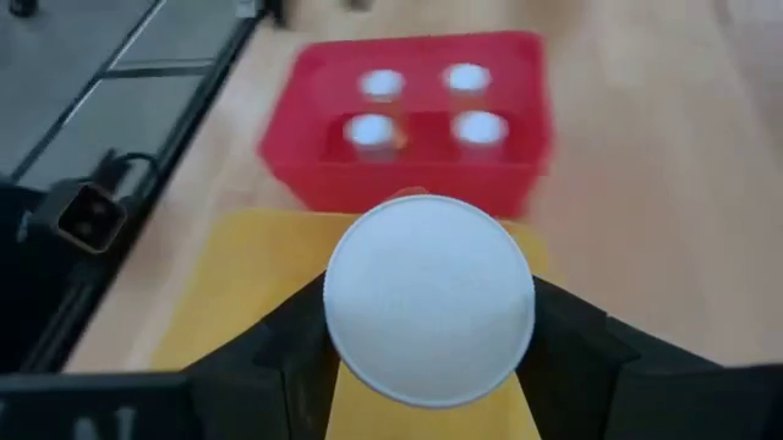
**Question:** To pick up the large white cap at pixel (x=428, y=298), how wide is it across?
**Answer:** 4.5 centimeters

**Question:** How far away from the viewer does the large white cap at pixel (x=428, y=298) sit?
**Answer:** 8.2 centimeters

